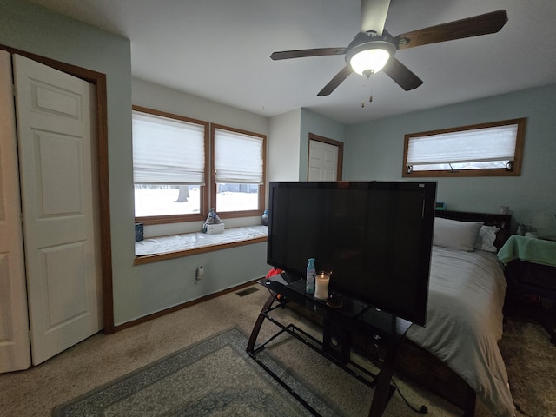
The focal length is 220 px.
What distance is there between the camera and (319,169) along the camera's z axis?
3902 millimetres

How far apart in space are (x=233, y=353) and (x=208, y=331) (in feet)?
1.29

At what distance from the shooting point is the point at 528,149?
8.52ft

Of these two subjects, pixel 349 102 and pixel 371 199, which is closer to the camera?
pixel 371 199

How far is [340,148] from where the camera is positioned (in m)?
4.24

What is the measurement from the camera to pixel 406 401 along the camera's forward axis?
1.39 metres

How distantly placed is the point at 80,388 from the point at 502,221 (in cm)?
433

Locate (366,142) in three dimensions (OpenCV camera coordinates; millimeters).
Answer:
(1615, -1202, 4023)

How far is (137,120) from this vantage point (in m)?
2.62

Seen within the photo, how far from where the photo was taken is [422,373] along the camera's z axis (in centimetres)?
146

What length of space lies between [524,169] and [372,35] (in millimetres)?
2777

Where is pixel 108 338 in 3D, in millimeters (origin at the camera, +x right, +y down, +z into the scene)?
(-1462, 1118, 1891)

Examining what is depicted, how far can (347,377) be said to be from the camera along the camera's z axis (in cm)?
157

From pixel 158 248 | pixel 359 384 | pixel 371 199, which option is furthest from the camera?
pixel 158 248

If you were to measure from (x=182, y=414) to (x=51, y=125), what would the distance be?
6.94 feet

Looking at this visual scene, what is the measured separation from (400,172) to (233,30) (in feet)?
10.4

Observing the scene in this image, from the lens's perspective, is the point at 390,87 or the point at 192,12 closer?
the point at 192,12

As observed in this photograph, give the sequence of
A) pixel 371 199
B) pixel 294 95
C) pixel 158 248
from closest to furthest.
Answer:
pixel 371 199
pixel 158 248
pixel 294 95

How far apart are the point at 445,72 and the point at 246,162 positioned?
272 centimetres

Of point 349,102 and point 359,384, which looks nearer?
point 359,384

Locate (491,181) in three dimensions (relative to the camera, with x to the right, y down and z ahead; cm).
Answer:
(277, -36, 285)

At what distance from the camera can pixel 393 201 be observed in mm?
1173

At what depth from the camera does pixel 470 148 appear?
9.81 feet
